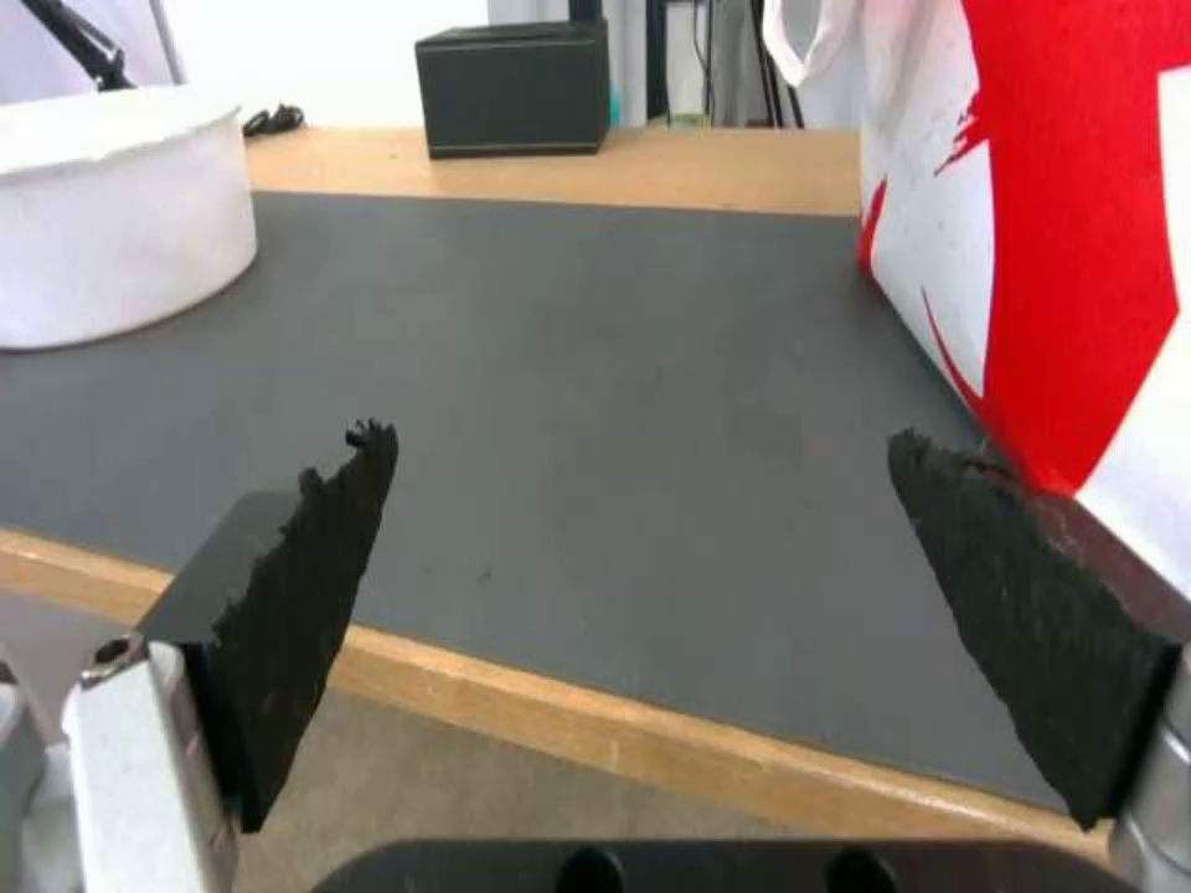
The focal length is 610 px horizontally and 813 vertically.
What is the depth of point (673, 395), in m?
0.334
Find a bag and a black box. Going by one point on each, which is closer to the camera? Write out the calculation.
Bag: at (1027, 122), depth ≈ 21.4 cm
Black box: at (506, 88), depth ≈ 66.3 cm
Compare the depths: 21.4 < 66.3
Closer: bag
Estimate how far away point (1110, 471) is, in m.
0.196
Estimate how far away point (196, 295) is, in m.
0.447
